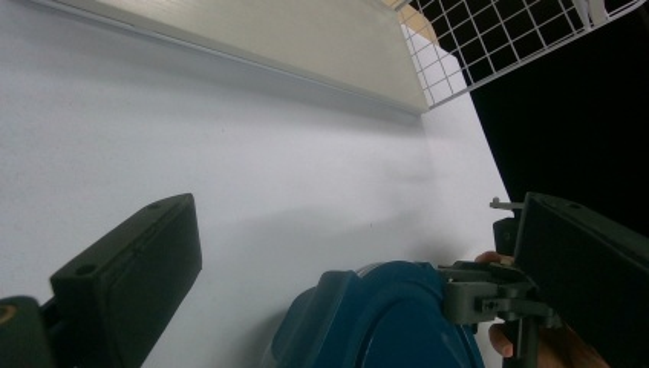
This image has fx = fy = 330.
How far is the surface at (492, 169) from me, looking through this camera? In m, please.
0.599 metres
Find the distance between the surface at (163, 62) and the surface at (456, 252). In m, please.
0.359 metres
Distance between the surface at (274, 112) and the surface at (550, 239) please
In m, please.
0.203 metres
